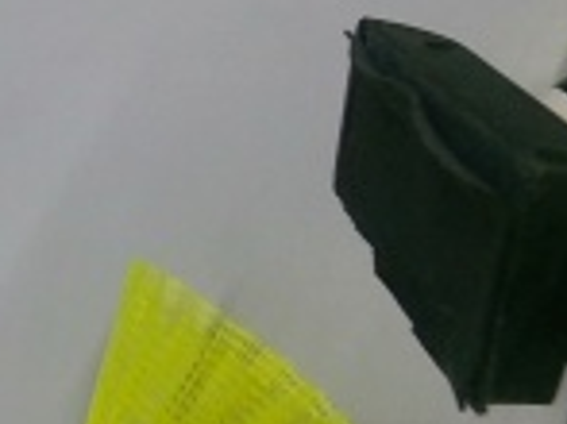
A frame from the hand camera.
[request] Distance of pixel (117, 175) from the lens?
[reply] Roughly 26.8 centimetres.
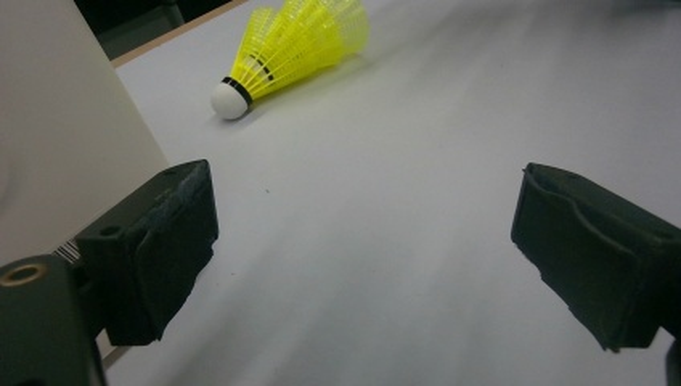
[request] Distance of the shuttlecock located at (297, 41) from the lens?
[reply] Roughly 26.6 centimetres.
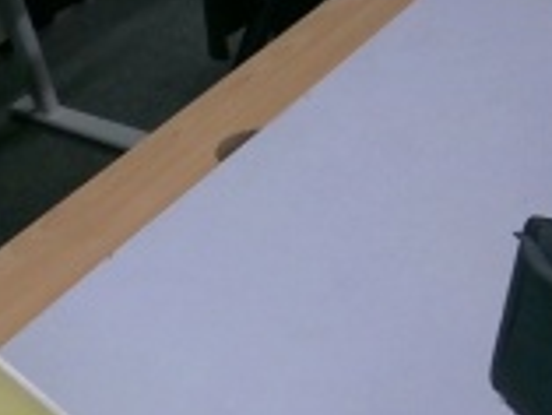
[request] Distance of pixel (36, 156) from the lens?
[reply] Roughly 184.9 centimetres.
